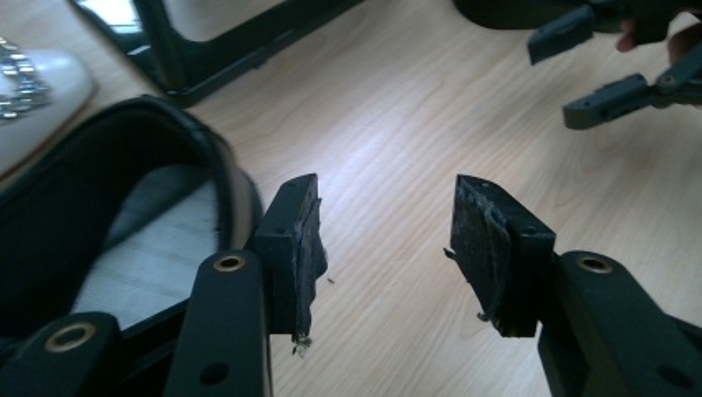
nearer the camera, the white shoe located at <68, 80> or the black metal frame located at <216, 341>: black metal frame
